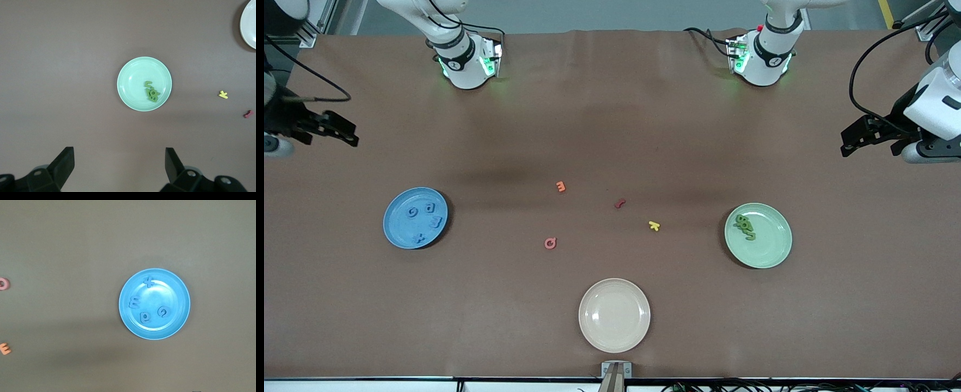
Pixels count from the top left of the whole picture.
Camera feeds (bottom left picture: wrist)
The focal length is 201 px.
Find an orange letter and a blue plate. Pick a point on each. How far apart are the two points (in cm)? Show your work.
Orange letter: pixel (3, 348), depth ≈ 56.9 cm
Blue plate: pixel (173, 297), depth ≈ 56.6 cm
Offset in the image plane ≈ 50.8 cm
Depth offset = 56.9 - 56.6 = 0.3 cm
Total distance = √(offset in the image plane² + depth offset²) = √(50.8² + 0.3²) = 50.8 cm
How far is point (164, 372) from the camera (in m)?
0.608
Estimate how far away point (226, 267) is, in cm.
56.1
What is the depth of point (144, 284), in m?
0.557
